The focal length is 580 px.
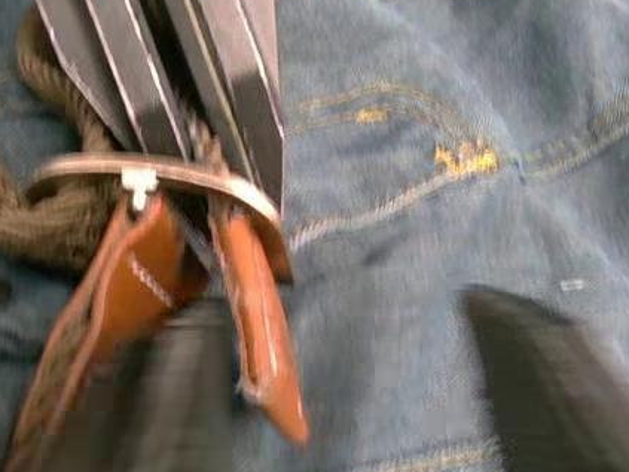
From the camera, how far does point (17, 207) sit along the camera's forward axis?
0.345 ft

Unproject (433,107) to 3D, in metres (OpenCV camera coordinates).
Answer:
(0.036, -0.038, 0.179)

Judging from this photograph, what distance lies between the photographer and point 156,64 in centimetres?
9.6

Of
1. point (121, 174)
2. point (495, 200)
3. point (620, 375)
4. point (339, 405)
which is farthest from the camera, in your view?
point (495, 200)

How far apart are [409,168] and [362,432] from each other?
74 mm

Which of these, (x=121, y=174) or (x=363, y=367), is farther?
(x=363, y=367)

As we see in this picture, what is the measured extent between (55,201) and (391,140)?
0.100 metres

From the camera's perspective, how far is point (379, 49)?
184 mm

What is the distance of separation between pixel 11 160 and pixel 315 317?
0.258ft

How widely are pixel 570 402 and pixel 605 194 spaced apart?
14.3 cm

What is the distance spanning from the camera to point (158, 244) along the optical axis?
96 millimetres

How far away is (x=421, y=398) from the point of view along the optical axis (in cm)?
13.9

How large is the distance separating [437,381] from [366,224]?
0.144ft

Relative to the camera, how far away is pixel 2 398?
106 millimetres

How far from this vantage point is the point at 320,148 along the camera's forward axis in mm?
162

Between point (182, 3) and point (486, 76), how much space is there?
0.138 meters

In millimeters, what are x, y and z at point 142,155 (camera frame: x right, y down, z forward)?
(-28, -13, 97)

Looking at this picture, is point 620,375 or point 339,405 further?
point 339,405

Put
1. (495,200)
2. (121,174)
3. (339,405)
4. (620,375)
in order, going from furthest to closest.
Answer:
1. (495,200)
2. (339,405)
3. (121,174)
4. (620,375)

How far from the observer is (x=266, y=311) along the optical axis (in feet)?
0.303

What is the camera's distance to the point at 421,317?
14.9 cm

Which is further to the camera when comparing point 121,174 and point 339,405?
point 339,405

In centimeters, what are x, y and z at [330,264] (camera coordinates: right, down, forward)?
(0.4, 0.7, 14.7)
